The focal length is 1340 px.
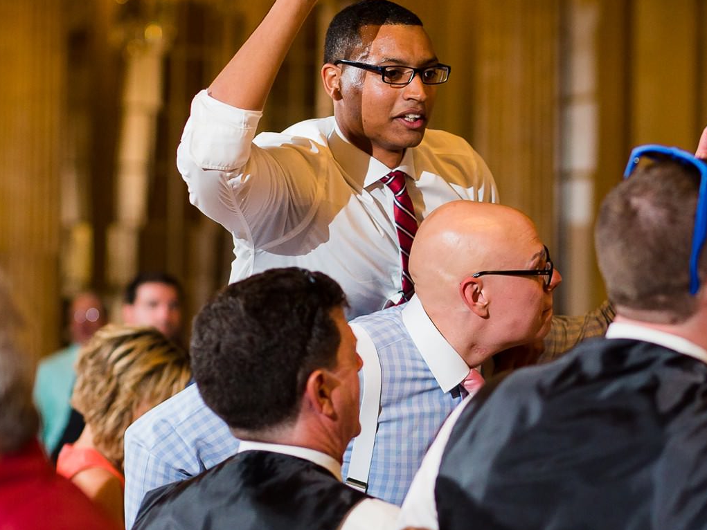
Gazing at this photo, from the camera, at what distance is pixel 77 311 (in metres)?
8.10

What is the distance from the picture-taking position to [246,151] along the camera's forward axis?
2.79 m

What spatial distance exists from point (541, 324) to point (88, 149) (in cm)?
1173

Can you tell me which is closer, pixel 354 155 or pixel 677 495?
pixel 677 495

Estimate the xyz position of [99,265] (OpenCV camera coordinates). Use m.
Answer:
(-2.60, 0.00, 13.84)

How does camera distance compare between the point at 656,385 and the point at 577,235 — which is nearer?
the point at 656,385

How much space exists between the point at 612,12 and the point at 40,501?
37.5 ft

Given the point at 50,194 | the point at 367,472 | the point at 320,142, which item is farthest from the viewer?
the point at 50,194

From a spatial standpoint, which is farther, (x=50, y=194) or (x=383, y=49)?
(x=50, y=194)

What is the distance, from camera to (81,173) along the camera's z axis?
14.0 metres

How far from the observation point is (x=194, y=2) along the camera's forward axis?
14066 mm

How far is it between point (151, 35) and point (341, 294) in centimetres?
1098

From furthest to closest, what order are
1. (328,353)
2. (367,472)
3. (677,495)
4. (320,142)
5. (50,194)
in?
(50,194)
(320,142)
(367,472)
(328,353)
(677,495)

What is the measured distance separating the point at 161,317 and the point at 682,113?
7.16 m

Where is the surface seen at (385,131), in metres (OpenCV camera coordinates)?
(0.08, -0.32, 3.17)

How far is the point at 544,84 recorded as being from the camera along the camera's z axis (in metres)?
11.5

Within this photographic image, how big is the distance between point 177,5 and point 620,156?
16.0ft

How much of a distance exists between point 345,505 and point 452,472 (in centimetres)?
20

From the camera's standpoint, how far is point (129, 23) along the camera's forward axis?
13361mm

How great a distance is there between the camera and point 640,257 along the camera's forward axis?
1.92 meters

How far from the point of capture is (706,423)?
1.82 meters

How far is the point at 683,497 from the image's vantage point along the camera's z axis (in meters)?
1.82

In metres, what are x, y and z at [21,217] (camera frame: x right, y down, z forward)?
(-2.92, -0.42, 11.91)
